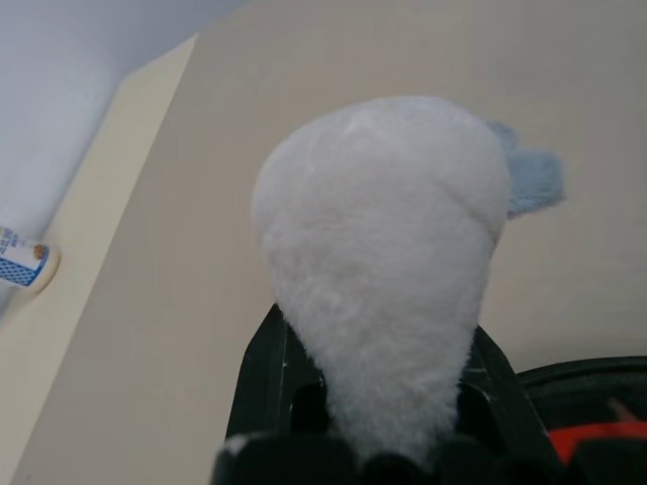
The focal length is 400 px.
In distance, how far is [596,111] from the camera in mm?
194

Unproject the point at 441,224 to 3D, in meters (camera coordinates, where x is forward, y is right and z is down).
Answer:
(0.059, 0.017, -0.003)

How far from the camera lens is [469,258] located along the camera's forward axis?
0.197ft

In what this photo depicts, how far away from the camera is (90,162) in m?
0.590

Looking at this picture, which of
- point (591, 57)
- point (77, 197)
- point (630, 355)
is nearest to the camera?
point (630, 355)

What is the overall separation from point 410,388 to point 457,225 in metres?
0.025

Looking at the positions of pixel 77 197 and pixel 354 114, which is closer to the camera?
pixel 354 114

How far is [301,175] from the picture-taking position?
64 millimetres

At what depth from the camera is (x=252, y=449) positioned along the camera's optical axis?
0.053 metres

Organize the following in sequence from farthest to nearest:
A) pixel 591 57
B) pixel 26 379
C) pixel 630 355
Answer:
pixel 26 379 → pixel 591 57 → pixel 630 355

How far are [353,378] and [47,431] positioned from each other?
38.9cm

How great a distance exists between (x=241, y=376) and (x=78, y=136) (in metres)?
0.705

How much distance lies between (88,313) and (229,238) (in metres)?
0.185

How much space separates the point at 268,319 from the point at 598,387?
0.130m

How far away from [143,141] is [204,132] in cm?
13.8

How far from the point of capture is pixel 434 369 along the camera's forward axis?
5.8 centimetres

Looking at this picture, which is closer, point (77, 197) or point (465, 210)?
point (465, 210)

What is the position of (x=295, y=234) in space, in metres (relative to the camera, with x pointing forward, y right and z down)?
(0.063, -0.005, -0.002)

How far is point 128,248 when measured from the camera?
0.395m

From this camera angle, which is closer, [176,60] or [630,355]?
[630,355]

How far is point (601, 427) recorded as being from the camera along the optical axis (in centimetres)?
13.2

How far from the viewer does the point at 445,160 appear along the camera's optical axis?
61mm

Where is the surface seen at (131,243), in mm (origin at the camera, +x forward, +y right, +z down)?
(395, -191, -3)
